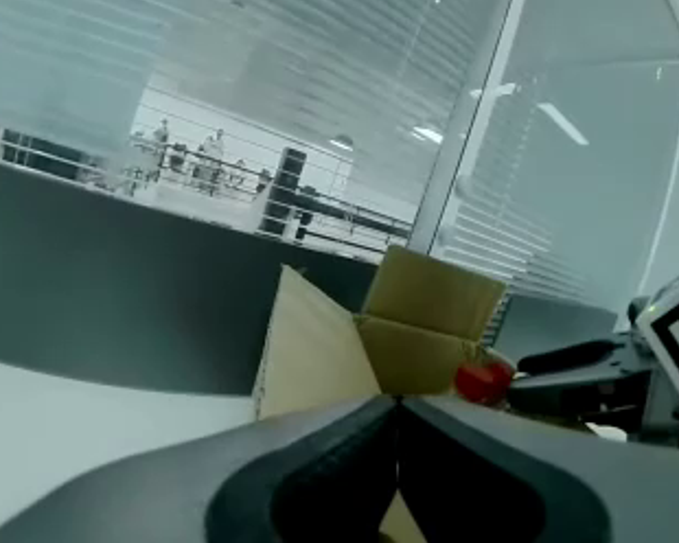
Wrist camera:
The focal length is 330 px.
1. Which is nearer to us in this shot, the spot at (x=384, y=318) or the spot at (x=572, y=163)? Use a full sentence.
Of the spot at (x=384, y=318) and the spot at (x=572, y=163), the lower depth value goes to the spot at (x=384, y=318).
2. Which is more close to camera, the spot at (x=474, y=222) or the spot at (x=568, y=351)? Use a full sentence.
Between the spot at (x=474, y=222) and the spot at (x=568, y=351), the one more in the foreground is the spot at (x=568, y=351).
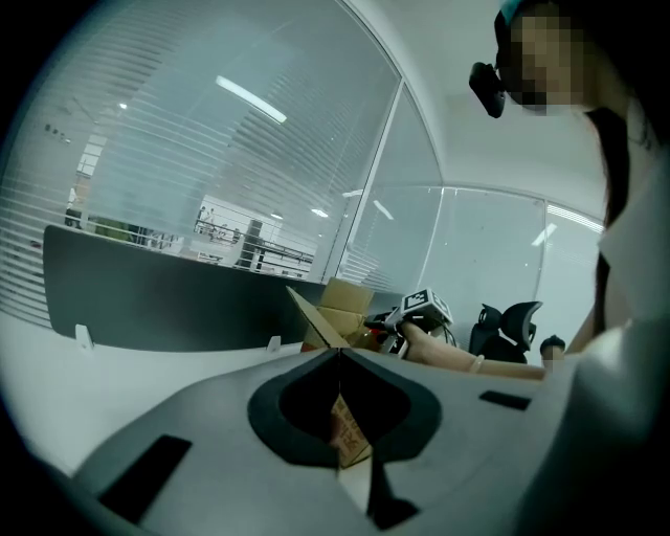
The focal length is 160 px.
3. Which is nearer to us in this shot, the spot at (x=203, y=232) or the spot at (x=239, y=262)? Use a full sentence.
Of the spot at (x=203, y=232) and the spot at (x=239, y=262), the lower depth value goes to the spot at (x=203, y=232).
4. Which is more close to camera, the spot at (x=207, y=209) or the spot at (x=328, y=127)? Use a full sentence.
Between the spot at (x=207, y=209) and the spot at (x=328, y=127), the one more in the foreground is the spot at (x=207, y=209).
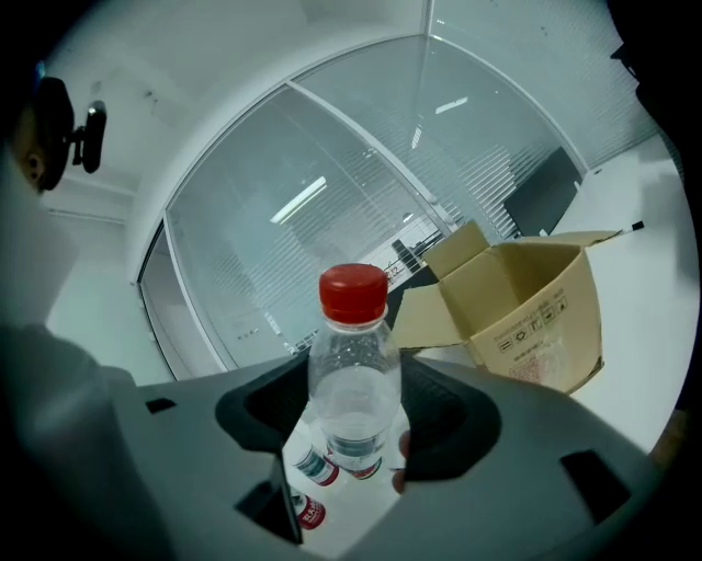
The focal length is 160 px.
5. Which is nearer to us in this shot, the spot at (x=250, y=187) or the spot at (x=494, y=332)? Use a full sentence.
Of the spot at (x=250, y=187) and the spot at (x=494, y=332), the lower depth value goes to the spot at (x=494, y=332).
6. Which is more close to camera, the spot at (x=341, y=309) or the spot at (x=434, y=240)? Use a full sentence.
Between the spot at (x=341, y=309) and the spot at (x=434, y=240), the one more in the foreground is the spot at (x=341, y=309).
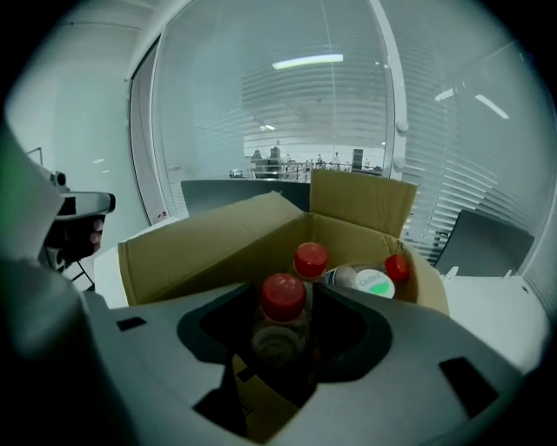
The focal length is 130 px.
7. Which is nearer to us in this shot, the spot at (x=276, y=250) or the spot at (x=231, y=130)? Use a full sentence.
Of the spot at (x=276, y=250) and the spot at (x=231, y=130), the lower depth value goes to the spot at (x=276, y=250).
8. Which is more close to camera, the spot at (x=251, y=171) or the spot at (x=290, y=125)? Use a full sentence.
Between the spot at (x=251, y=171) and the spot at (x=290, y=125), the one more in the foreground is the spot at (x=290, y=125).
